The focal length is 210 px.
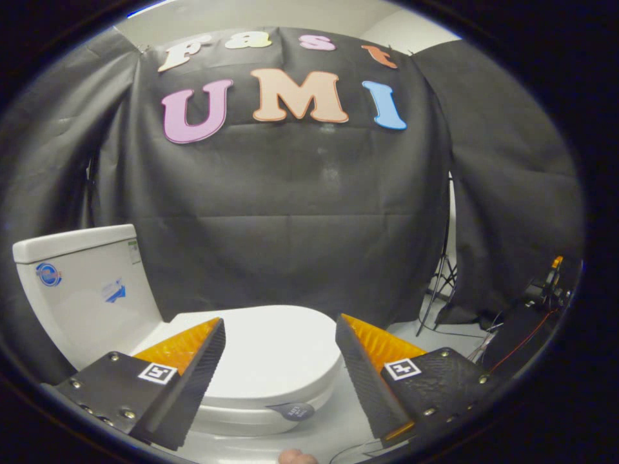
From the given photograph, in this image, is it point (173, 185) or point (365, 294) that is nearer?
point (173, 185)

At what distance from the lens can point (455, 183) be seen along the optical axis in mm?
852

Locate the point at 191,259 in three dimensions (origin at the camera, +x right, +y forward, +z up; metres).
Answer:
(-0.445, 0.711, -0.118)

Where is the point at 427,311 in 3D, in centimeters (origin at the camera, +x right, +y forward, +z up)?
(59.6, 86.0, -43.4)

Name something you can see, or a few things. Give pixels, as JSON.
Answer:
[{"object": "small dark round tag", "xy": [294, 410]}]

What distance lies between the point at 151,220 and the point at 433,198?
3.870 ft

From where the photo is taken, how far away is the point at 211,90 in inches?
24.17

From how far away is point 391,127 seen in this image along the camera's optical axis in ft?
2.441

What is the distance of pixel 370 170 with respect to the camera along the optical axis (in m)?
0.751

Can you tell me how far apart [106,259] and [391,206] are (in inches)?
35.66

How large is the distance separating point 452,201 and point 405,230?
475mm

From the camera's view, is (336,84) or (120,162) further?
(336,84)

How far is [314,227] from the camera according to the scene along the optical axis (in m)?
0.737

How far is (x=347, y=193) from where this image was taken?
744 millimetres

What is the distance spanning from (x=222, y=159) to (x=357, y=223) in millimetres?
557

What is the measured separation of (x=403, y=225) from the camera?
2.562 feet

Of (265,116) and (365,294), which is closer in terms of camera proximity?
(265,116)

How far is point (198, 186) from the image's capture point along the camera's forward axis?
2.199ft
